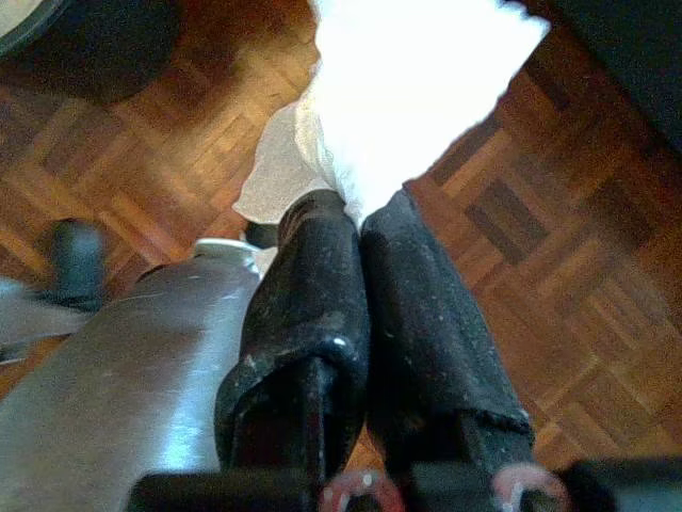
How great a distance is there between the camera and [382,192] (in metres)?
0.072

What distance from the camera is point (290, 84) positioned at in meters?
0.614

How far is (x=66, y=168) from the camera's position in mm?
625

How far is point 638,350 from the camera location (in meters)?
0.719

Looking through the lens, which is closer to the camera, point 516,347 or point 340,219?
point 340,219

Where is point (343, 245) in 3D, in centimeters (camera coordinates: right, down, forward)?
(0.1, -0.1, 6.1)

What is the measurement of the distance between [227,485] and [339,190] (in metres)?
0.046

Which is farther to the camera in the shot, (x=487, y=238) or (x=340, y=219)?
(x=487, y=238)

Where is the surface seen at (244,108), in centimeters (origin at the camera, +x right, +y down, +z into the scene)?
(-13.2, -20.7, 61.8)

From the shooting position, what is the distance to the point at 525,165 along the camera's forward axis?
65.2cm

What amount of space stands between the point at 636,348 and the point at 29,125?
1.022 metres

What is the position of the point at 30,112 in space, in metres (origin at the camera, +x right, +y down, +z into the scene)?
(-0.436, -0.198, 0.610)

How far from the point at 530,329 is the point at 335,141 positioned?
2.357 ft

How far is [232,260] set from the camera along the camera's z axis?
0.935ft

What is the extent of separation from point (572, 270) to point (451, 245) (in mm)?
209

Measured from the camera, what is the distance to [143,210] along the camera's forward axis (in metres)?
0.640

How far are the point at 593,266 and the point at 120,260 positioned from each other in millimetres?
748

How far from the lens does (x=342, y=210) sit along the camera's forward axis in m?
0.070

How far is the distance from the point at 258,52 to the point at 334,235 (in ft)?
2.031

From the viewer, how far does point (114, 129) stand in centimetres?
61.8

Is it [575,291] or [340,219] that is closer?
[340,219]
